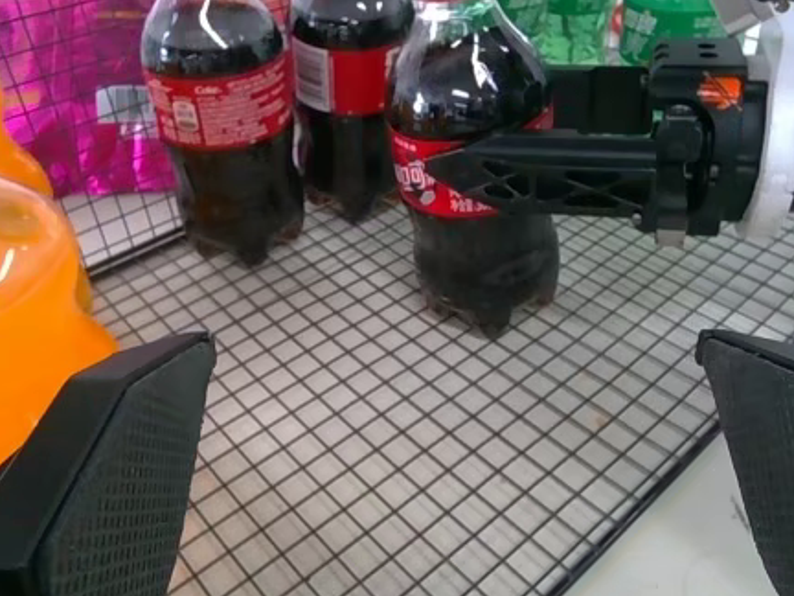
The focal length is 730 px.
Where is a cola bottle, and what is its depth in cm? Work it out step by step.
Location: (467, 78)
Endpoints: (392, 143), (552, 117)
Span in the image = √((552 − 392)² + (143 − 117)²) = 162 px
Real span ≈ 5.9 cm
Distance = focal length × real span ÷ span in the image = 730 × 5.9 ÷ 162 = 26.6 cm
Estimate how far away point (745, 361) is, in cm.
9.2
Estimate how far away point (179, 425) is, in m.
0.089
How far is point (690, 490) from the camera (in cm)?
24.6
